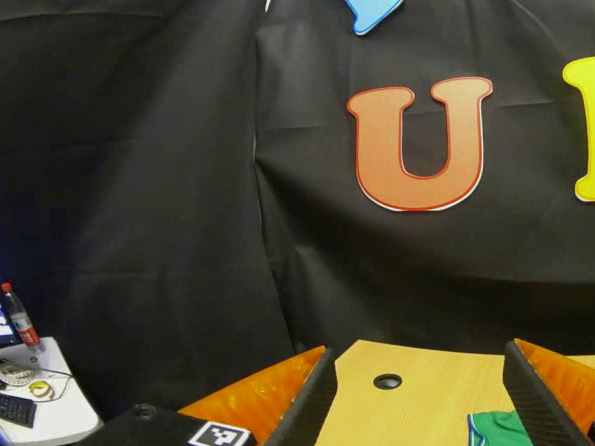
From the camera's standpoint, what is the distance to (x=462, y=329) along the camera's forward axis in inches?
22.08

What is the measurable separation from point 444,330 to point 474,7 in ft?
2.539

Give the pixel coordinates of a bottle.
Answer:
(18, 319)

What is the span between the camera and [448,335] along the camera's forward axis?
22.88 inches

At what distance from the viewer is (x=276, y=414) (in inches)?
3.72

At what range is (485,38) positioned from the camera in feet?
1.429

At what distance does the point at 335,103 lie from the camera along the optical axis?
670 millimetres

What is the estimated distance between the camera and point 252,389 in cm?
11.0

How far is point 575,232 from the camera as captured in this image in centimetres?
40.4

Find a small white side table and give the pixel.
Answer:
(64, 416)

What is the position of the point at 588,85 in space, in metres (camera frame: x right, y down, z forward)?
(0.471, -0.275, 0.327)

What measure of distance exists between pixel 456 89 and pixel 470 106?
0.157ft

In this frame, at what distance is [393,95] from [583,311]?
0.639m

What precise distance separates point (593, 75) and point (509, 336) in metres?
0.611

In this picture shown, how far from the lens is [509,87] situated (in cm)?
43.2

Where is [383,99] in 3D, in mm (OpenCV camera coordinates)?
(161, -286, 591)
